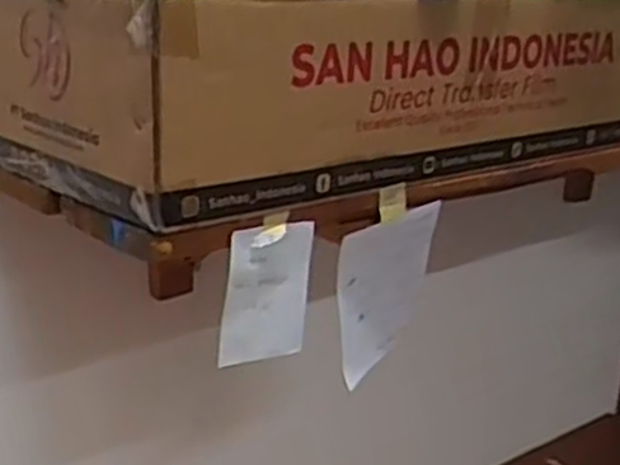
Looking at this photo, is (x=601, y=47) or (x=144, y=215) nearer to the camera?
(x=144, y=215)

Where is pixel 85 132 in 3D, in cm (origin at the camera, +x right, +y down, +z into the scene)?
(-16.0, -7.1, 63.5)

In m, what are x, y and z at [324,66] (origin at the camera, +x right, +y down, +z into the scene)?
(0.010, -0.119, 0.644)

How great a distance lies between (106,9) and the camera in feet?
1.90

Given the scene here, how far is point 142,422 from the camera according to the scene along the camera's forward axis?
1107mm

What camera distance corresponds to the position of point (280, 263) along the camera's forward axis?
0.67 metres

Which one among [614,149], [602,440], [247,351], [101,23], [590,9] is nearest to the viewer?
[101,23]

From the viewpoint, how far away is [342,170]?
0.69 meters

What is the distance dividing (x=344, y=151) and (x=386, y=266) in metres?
0.12

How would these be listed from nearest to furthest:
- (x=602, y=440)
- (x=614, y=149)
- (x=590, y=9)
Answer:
(x=590, y=9) < (x=614, y=149) < (x=602, y=440)

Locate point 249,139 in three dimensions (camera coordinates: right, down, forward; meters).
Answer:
(-0.042, -0.064, 0.618)

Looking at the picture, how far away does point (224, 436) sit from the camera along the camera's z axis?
119.5 cm

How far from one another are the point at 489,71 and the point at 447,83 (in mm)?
52

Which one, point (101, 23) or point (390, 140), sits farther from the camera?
point (390, 140)

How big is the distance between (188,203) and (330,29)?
0.16m

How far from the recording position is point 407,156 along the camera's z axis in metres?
0.73

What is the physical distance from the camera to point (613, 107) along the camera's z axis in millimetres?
902

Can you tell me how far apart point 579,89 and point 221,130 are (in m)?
0.41

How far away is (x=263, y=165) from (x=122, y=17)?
0.465ft

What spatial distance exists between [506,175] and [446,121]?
0.324 feet

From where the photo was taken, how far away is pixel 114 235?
627mm

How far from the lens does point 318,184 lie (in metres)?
0.67

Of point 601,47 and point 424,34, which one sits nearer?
point 424,34
